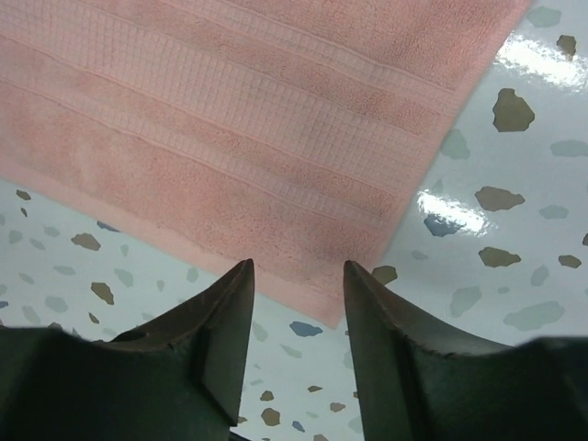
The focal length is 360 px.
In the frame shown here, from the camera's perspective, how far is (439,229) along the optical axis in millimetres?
177

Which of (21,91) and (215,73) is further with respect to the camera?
(21,91)

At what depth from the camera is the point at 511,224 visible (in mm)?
169

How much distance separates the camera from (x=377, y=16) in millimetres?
146

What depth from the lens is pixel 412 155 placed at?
0.166 m

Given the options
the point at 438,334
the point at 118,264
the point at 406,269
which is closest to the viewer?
the point at 438,334

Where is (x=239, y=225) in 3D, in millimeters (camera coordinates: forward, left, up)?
(200, 34, 0)

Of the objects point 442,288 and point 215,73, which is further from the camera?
point 442,288

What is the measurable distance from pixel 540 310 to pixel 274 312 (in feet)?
0.474

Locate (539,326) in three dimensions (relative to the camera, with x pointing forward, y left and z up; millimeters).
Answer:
(187, -125, -53)

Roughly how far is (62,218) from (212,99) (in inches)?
5.23

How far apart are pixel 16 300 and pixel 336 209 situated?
256 millimetres

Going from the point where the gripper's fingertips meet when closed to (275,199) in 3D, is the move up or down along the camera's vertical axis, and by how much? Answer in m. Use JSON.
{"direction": "up", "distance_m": 0.032}

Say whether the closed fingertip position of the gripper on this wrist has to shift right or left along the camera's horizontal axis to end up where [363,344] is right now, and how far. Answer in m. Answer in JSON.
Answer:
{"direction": "right", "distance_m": 0.018}

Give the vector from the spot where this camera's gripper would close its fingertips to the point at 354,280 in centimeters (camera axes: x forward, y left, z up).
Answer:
(-3.0, -1.9, 0.0)

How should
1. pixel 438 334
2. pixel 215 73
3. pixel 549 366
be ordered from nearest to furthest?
pixel 549 366 < pixel 438 334 < pixel 215 73

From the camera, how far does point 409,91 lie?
155mm

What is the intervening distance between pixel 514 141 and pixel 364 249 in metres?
0.084

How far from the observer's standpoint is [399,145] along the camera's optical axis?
0.542 ft

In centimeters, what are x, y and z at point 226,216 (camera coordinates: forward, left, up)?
(19.9, 4.1, 0.5)

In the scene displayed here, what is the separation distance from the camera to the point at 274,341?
0.229m

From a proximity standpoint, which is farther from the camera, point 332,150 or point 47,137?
point 47,137

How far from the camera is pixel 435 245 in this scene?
18.1 centimetres

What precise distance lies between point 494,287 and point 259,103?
0.149 meters

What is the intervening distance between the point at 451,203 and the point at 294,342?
4.94 inches

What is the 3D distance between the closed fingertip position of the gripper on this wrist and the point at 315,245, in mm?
47

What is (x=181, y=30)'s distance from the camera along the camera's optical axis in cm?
16.4
